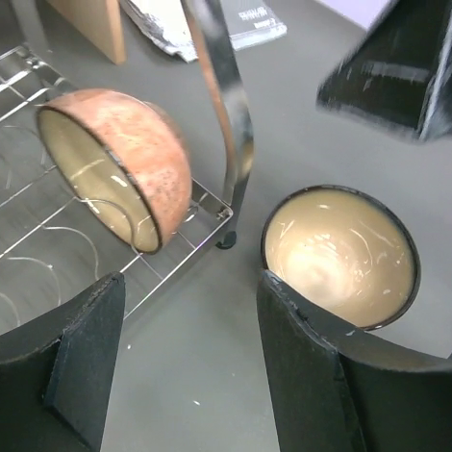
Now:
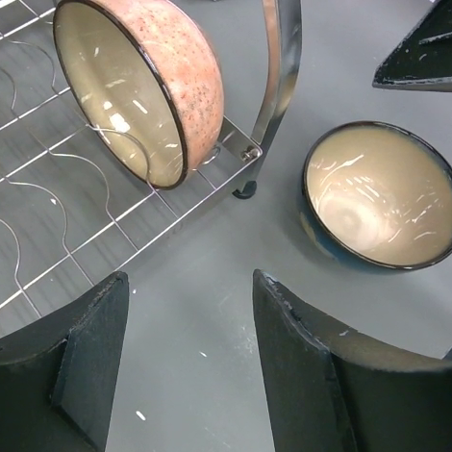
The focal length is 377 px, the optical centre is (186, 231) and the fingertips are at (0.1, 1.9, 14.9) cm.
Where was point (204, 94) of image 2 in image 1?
[169, 178]
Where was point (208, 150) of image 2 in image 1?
[180, 221]
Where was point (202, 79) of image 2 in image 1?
[166, 165]
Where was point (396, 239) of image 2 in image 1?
[362, 294]
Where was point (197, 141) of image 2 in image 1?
[167, 217]
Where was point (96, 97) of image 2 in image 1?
[81, 175]
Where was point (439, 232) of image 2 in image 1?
[398, 286]
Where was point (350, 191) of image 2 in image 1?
[313, 251]
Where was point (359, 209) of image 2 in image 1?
[325, 263]
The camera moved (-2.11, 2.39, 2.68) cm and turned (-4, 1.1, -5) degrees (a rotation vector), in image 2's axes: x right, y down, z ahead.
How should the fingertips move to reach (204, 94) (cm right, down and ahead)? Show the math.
Same point in image 1: (169, 178)
Lens distortion: small
Corrected for the turn = (169, 178) rotated by (4, -1.1, 5) degrees = (167, 149)
Disparity in y = 149 - 94 = 55 px
Pixels from centre = 149 - 231 = -82 px
Depth = (focal length · move down - pixels from centre · move ahead) / disparity = (377 · 2.39 - (-82) · 2.68) / 55 = (901.03 - (-219.76)) / 55 = 1120.79 / 55 = 20.4 cm
Right of the camera = (x - centre x) · depth / focal length = (204 - 186) · 20.4 / 377 = 1.0 cm
Down from the camera = (y - centre y) · depth / focal length = (94 - 231) · 20.4 / 377 = -7.4 cm
From the fingertips = (right, down, depth) - fingertips = (1.0, -7.4, 20.4) - (0.1, 1.9, 14.9) = (0.9, -9.3, 5.5) cm
Would the fingertips close on that exact spot? no
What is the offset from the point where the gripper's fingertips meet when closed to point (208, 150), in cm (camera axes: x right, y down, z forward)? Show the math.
Same point in image 1: (180, 221)
Lens distortion: small
Corrected for the turn = (180, 221) rotated by (4, -1.1, 5) degrees = (175, 194)
Disparity in y = 194 - 150 = 44 px
Pixels from centre = 194 - 231 = -37 px
Depth = (focal length · move down - pixels from centre · move ahead) / disparity = (377 · 2.39 - (-37) · 2.68) / 44 = (901.03 - (-99.16)) / 44 = 1000.19 / 44 = 22.7 cm
Right of the camera = (x - centre x) · depth / focal length = (208 - 186) · 22.7 / 377 = 1.3 cm
Down from the camera = (y - centre y) · depth / focal length = (150 - 231) · 22.7 / 377 = -4.9 cm
From the fingertips = (right, down, depth) - fingertips = (1.3, -4.9, 22.7) - (0.1, 1.9, 14.9) = (1.2, -6.8, 7.8) cm
Would the fingertips close on that exact spot? no
